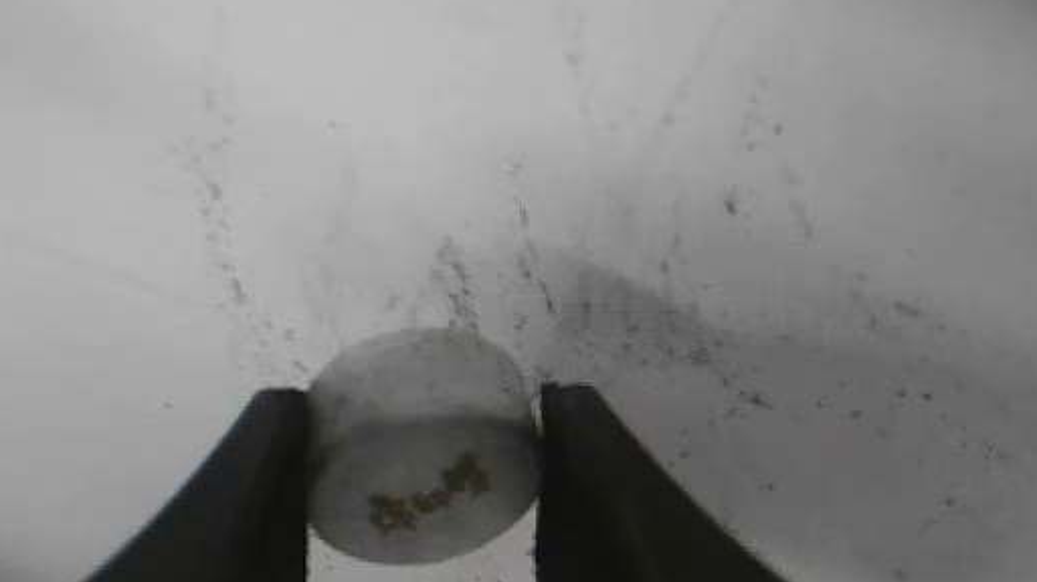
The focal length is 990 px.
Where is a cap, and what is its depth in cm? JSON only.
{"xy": [423, 445], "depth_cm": 11.1}
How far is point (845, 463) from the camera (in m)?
0.140
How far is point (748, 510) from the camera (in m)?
0.148
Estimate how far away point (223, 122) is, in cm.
14.2
